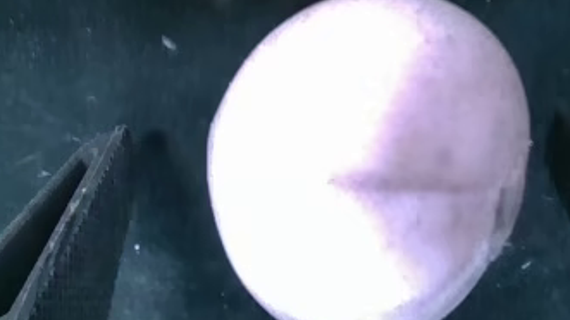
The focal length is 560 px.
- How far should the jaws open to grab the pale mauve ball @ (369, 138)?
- 5.6 centimeters, roughly.
